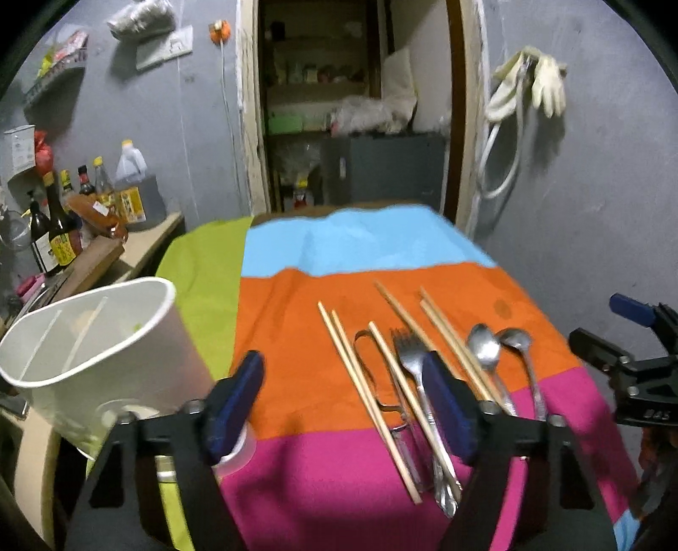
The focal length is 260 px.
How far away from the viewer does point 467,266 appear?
1.040 feet

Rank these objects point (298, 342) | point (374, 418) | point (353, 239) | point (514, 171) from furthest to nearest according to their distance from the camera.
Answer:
point (514, 171) > point (353, 239) > point (298, 342) > point (374, 418)

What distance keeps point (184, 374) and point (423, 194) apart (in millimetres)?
1271

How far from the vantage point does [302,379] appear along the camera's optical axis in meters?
0.20

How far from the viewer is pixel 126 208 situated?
18.95 inches

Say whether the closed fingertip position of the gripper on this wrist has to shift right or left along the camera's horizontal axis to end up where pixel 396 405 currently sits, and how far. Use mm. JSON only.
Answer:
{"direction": "right", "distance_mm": 42}

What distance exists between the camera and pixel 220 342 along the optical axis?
0.23 meters

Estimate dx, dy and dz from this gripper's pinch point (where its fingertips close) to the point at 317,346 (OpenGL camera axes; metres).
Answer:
(-0.021, -0.019, -0.098)

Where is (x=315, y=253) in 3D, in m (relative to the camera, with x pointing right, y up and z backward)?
(-0.033, 0.044, -0.344)

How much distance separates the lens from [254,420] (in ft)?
0.57

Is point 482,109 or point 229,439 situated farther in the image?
point 482,109

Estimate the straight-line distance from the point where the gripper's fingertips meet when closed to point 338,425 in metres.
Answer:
0.07

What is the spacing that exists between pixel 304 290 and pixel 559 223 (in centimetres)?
76.0

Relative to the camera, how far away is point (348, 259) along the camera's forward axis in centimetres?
33.6

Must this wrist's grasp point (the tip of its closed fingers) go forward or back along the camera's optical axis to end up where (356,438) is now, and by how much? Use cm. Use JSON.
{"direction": "forward", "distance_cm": 2.8}

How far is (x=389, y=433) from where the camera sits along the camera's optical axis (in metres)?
0.16

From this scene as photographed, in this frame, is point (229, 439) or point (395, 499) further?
point (395, 499)

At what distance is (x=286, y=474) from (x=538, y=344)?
0.859 ft

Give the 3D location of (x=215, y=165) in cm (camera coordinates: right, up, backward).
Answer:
(-33.3, 32.1, -58.1)

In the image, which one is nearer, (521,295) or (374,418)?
(374,418)

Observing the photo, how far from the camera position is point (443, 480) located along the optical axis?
125mm

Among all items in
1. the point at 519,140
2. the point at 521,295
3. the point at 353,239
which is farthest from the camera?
the point at 519,140

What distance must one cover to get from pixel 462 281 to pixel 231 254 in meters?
0.31

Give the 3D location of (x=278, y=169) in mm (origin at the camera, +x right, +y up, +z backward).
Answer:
(-457, 858, -1749)

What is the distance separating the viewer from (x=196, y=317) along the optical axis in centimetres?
25.2

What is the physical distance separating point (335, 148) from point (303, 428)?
1219 mm

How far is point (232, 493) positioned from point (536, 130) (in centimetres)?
100.8
